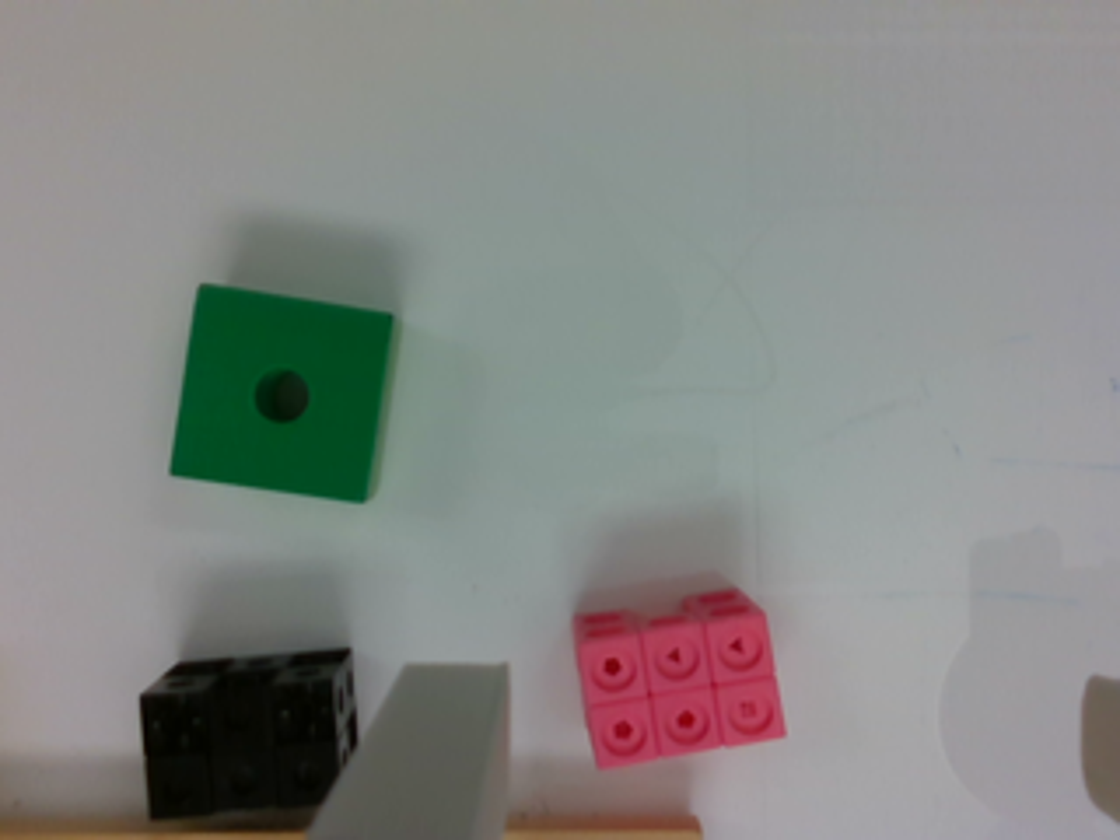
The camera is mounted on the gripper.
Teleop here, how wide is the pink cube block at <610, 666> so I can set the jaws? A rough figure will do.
2cm
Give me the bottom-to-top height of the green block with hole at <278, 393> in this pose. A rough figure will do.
3cm
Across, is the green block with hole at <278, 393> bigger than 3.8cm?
yes
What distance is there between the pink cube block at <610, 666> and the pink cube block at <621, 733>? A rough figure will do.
2cm
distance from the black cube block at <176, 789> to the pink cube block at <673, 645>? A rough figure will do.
15cm
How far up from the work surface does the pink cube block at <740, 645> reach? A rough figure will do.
4cm
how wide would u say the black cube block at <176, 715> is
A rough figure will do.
2cm
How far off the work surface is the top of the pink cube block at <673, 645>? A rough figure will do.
4cm
